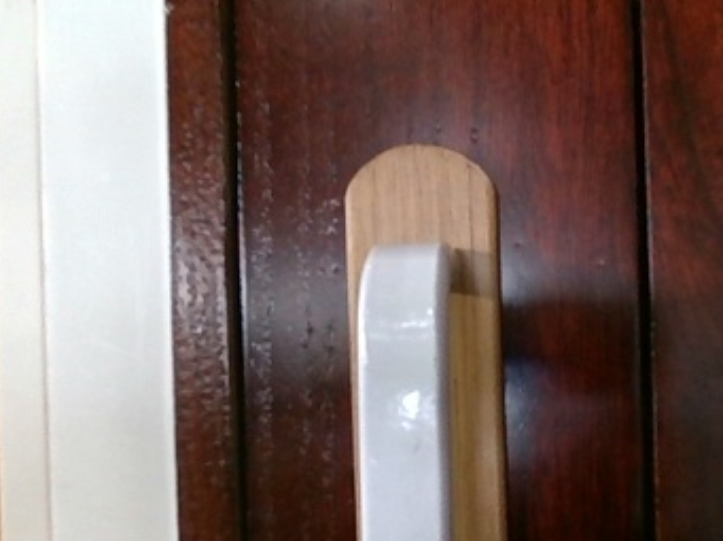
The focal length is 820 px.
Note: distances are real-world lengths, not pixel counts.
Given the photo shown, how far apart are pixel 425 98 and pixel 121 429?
9.2cm

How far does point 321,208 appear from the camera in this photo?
0.168 m

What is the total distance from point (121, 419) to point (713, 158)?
129 mm

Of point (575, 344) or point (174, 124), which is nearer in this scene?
point (575, 344)

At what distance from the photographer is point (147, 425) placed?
0.175m

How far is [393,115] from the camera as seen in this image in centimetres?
16.6

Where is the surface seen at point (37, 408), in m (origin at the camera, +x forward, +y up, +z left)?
(0.181, -0.029, 0.068)

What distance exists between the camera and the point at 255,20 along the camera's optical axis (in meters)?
0.174

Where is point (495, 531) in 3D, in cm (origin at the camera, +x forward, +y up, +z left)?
(14.7, -4.8, -2.5)

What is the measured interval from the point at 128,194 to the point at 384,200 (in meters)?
0.055

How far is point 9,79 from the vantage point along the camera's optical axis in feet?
0.612

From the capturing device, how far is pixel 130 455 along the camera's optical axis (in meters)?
0.176

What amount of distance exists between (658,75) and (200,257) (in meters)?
0.097

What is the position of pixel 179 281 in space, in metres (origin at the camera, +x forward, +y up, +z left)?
(0.174, -0.003, 0.037)

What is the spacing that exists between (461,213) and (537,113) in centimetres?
2.4

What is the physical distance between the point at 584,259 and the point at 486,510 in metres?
0.051

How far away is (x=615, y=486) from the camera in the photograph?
14.9 centimetres

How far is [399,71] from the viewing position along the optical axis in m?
0.166

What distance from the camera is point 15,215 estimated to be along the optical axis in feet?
0.605

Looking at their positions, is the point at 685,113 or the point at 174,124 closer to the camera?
the point at 685,113

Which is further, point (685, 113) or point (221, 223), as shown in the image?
point (221, 223)
